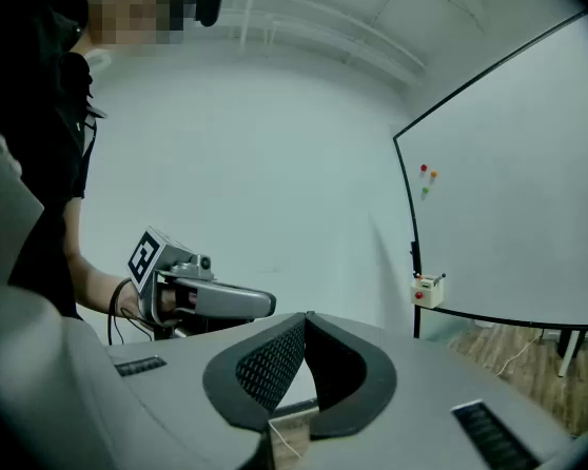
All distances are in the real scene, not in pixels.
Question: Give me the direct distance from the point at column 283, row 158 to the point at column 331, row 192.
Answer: around 0.400 metres

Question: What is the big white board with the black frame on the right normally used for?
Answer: Writing and drawing on

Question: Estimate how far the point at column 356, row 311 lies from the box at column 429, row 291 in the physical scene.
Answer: around 0.616 metres

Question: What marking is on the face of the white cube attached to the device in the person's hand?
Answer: A black and white square code pattern

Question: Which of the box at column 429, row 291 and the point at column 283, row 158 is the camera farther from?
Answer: the point at column 283, row 158

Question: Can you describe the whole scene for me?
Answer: A person in dark clothing stands on the left, holding a grey device with a marked cube on it near a pale table. Dark gripper fingers show at the bottom, in front of the tabletop. Behind are a plain pale wall and a black-framed whiteboard with a few colored dots, with some wood-look floor visible on the right.

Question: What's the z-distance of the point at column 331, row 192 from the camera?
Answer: around 1.066 metres

